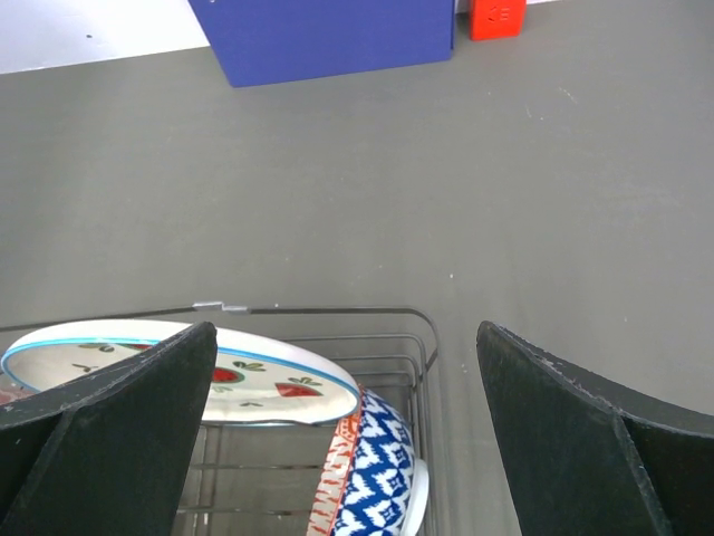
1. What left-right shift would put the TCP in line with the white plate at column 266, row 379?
Left 2.2 inches
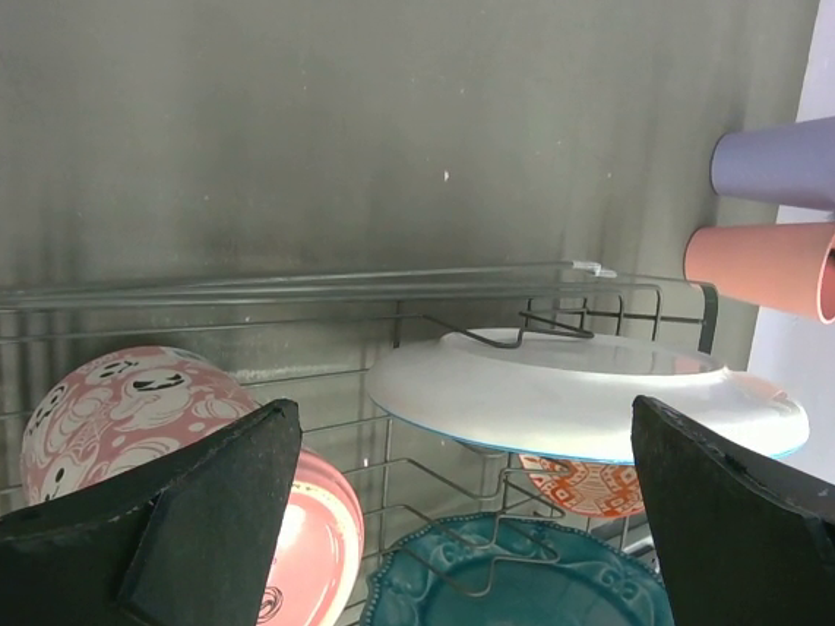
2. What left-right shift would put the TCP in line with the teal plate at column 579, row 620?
Right 2.8 inches
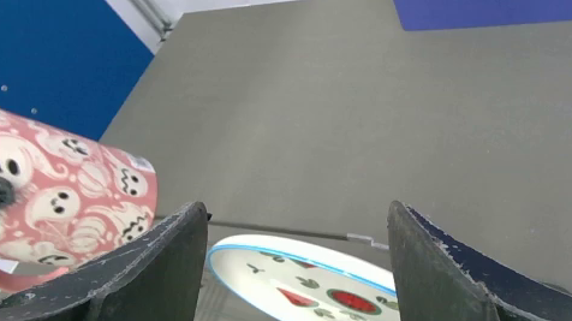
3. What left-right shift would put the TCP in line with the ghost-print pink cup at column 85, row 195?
Left 5.1 inches
